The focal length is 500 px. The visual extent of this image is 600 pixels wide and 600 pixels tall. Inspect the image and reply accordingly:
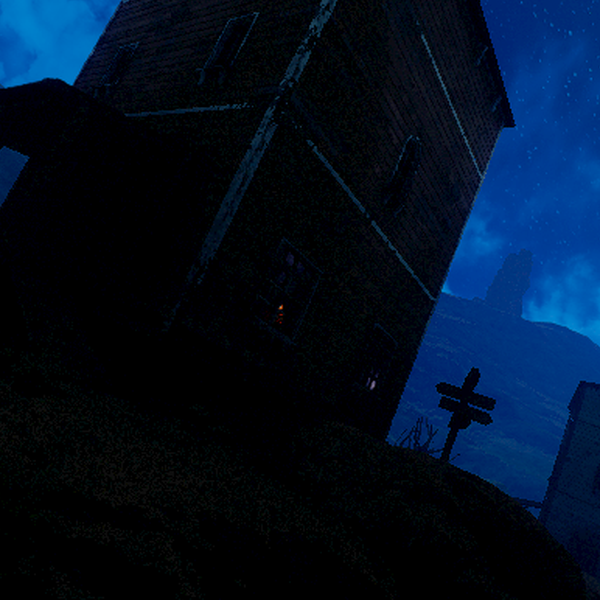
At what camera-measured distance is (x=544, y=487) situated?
81.6m

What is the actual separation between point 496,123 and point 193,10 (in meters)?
9.09

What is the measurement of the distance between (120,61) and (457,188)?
366 inches

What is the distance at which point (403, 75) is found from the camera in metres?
10.4

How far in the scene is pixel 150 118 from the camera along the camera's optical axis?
32.5 ft

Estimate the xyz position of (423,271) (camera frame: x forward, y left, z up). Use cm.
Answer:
(1302, -317, 74)

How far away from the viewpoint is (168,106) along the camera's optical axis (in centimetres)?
972

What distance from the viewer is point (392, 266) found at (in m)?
11.7

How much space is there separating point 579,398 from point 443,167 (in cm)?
2313

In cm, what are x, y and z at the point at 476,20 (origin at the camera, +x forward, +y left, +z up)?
(1237, -429, 682)

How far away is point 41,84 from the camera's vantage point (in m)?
7.05

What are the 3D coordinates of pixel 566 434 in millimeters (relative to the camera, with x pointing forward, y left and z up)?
(31497, -16336, -8267)

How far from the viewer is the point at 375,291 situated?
11.3m

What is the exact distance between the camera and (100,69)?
12424 millimetres

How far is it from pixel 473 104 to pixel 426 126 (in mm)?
2619

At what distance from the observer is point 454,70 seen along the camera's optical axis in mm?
12165

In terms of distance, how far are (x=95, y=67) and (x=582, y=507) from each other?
29.7m

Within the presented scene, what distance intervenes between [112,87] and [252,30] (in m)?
4.13
